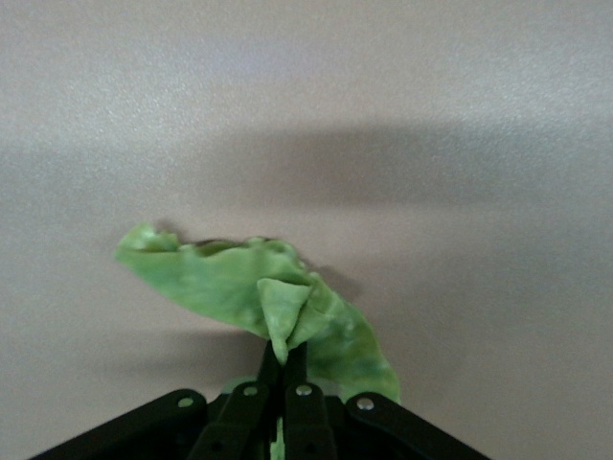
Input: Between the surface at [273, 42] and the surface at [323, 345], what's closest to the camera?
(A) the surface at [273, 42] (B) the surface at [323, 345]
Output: A
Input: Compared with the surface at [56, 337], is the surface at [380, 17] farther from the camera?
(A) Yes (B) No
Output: B
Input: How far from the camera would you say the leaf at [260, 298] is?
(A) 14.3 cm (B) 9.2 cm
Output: A
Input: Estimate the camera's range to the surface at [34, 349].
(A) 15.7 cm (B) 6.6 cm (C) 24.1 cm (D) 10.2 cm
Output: A
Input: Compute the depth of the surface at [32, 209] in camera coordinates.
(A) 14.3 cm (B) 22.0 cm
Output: A
